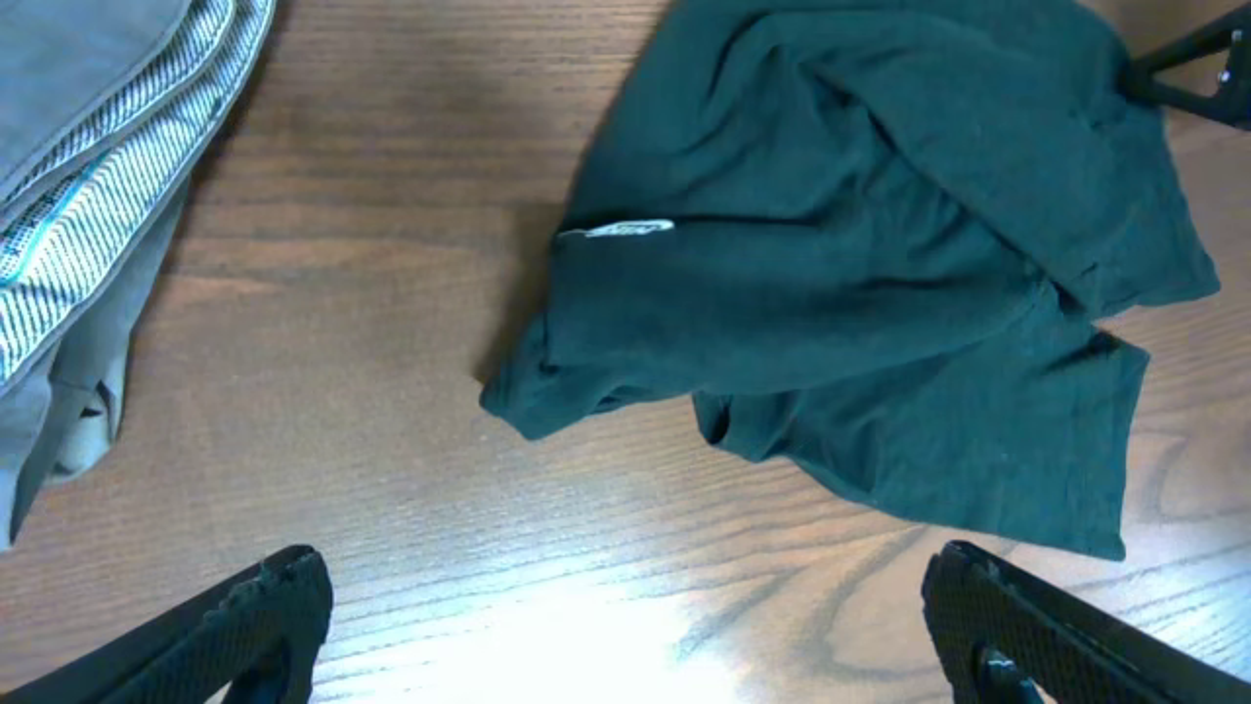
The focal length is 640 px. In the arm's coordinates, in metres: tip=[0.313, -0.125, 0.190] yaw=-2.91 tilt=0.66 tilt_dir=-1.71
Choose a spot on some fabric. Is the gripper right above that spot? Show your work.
Fabric: pixel (892, 165)
Going straight down, the gripper lands at: (508, 490)
Gap right in the image ≈ 0.206 m
Gap up in the image ≈ 0.178 m
Image right, in the arm's axes = (cos(yaw), sin(yaw)) = (cos(-2.91), sin(-2.91)) = (-0.973, -0.230)
Image up, in the arm's axes = (-sin(yaw), cos(yaw)) = (0.230, -0.973)
Move = gap right · image right + gap up · image up = 0.206 · (-0.973, -0.230) + 0.178 · (0.230, -0.973) = (-0.159, -0.221) m
New position = tip + move = (0.313, -0.125) + (-0.159, -0.221) = (0.154, -0.346) m
Length of the move = √((-0.159)² + (-0.221)²) = 0.272 m
Lined up (within 0.02 m)? 0.272 ≥ 0.02, so no
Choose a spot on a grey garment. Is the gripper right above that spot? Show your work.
Grey garment: pixel (63, 403)
Going straight down, the gripper lands at: (508, 490)
Gap right in the image ≈ -0.150 m
Gap up in the image ≈ 0.032 m
Image right, in the arm's axes = (cos(yaw), sin(yaw)) = (cos(-2.91), sin(-2.91)) = (-0.973, -0.230)
Image up, in the arm's axes = (-sin(yaw), cos(yaw)) = (0.230, -0.973)
Move = gap right · image right + gap up · image up = -0.150 · (-0.973, -0.230) + 0.032 · (0.230, -0.973) = (0.153, 0.003) m
New position = tip + move = (0.313, -0.125) + (0.153, 0.003) = (0.466, -0.122) m
Length of the move = √(0.153² + 0.003²) = 0.153 m
Lined up (within 0.02 m)? 0.153 ≥ 0.02, so no
